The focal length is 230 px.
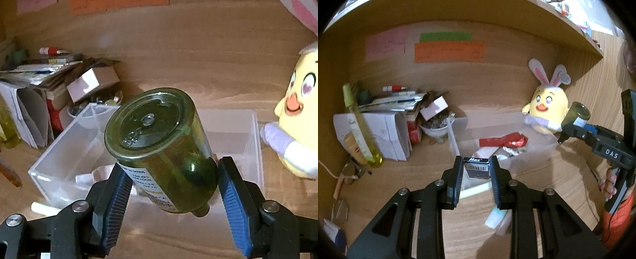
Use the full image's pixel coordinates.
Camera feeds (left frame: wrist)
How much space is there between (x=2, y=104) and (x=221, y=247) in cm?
45.1

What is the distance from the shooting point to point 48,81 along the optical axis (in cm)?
36.3

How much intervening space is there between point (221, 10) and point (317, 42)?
0.151m

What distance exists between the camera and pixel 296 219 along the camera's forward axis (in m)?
0.066

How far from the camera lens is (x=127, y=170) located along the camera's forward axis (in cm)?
8.9

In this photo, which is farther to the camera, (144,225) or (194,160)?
(144,225)

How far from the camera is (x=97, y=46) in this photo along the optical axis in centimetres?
41.6

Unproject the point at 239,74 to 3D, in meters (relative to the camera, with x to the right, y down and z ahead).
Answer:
(0.134, -0.090, 0.353)

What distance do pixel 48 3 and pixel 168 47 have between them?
0.939 ft

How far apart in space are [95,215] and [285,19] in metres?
0.347

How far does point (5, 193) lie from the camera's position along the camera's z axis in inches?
12.44

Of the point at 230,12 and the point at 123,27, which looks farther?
the point at 123,27

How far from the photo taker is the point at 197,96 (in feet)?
1.329

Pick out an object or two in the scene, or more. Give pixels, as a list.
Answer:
- green glass bottle (161, 146)

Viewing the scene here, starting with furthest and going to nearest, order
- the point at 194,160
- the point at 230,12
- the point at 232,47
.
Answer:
1. the point at 232,47
2. the point at 230,12
3. the point at 194,160

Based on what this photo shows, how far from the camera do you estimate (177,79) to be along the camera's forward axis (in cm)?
40.0

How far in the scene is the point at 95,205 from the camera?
8.4 centimetres

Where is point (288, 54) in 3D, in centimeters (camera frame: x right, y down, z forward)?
(20.2, -11.4, 30.3)
